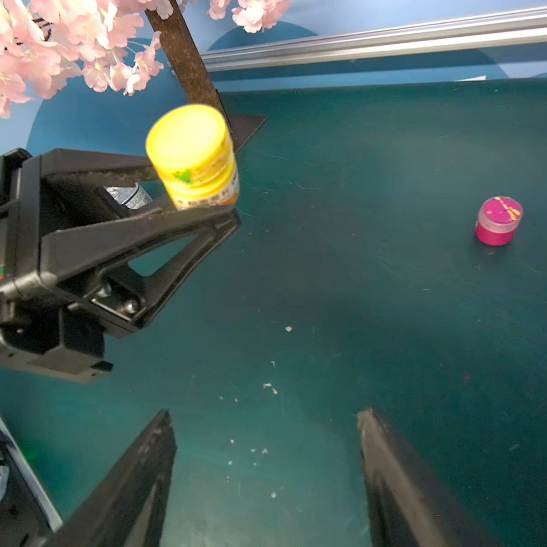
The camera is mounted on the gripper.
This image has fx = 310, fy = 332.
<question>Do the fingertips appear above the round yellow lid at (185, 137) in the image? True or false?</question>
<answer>False.</answer>
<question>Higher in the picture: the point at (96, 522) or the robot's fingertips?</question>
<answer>The robot's fingertips.</answer>
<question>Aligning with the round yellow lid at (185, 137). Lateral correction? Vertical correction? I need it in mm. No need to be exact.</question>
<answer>31 mm left, 73 mm up.</answer>
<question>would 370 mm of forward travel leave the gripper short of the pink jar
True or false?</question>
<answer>False.</answer>
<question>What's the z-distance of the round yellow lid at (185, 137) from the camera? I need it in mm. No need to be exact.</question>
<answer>121 mm.</answer>
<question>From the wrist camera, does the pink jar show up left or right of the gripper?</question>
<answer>Right.</answer>
